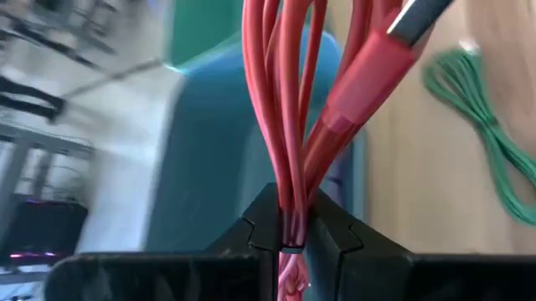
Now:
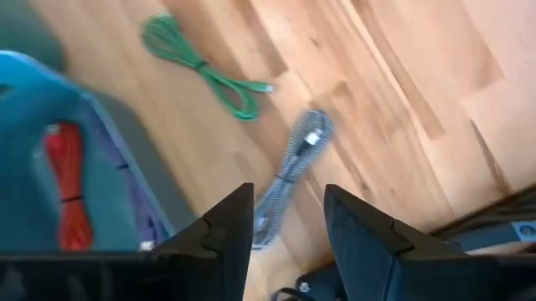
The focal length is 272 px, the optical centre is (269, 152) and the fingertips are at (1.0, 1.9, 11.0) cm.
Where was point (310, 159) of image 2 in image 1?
out of view
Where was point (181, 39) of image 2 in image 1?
[479, 84]
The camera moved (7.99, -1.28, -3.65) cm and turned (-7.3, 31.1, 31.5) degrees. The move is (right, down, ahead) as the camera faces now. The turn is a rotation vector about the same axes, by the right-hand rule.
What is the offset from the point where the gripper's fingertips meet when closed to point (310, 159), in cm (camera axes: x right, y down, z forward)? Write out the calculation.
Same point in image 1: out of view, so can't triangulate
Depth by eye ≈ 28.9 cm
Right of the camera = (x − centre x) × depth ÷ focal length = (310 − 269) × 28.9 ÷ 272 = 4.4 cm
Down from the camera = (y − centre y) × depth ÷ focal length = (159 − 152) × 28.9 ÷ 272 = 0.7 cm
From the fingertips = (right, down, depth) − fingertips = (4.4, 0.7, 28.9) − (1.0, 1.9, 11.0) = (3.4, -1.2, 17.9) cm
Between the fingers? no
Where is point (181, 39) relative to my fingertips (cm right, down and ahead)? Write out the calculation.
Same point in image 1: (479, 84)
Lens distortion: small
With the camera's turn undone = (479, 84) rotated by (7.3, -31.1, -31.5) degrees = (249, 11)
Shift in x = 249 − 181 = 68 px
Pixels from centre = 249 − 269 = -20 px
Depth = (focal length × move right − pixels from centre × move ahead) ÷ shift = (272 × 7.99 − (-20) × (-3.65)) ÷ 68 = (2173.28 − 73) ÷ 68 = 2100.28 ÷ 68 = 30.9 cm
Right of the camera ≈ -10.2 cm
Down from the camera ≈ -13.0 cm
From the fingertips = (right, down, depth) − fingertips = (-10.2, -13.0, 30.9) − (1.0, 1.9, 11.0) = (-11.2, -14.9, 19.9) cm
Between the fingers? no
